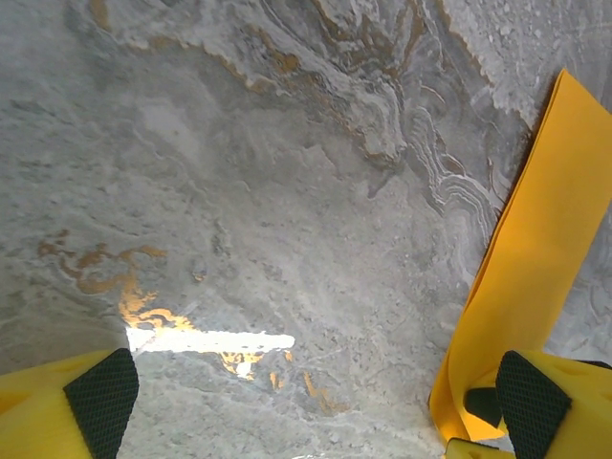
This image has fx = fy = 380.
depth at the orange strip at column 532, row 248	19.9 centimeters
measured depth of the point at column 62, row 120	8.0 centimeters
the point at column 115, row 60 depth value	8.2 centimeters
